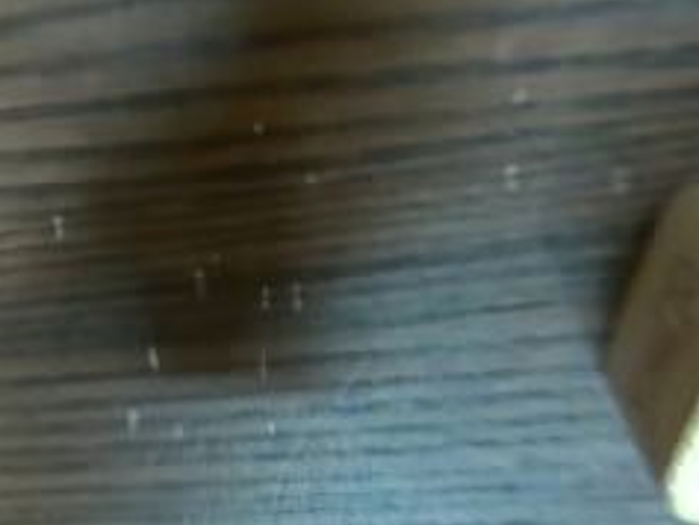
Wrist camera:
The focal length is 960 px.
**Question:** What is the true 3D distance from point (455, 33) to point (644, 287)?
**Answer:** ~3.9 centimeters

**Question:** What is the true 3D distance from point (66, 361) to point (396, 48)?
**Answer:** ~6.2 centimeters

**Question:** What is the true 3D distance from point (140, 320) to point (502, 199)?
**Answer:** ~5.1 centimeters

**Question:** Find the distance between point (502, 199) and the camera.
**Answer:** ~12.5 centimeters

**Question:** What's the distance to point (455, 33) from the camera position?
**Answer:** ~11.9 centimeters

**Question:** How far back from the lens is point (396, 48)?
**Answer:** ~11.9 centimeters

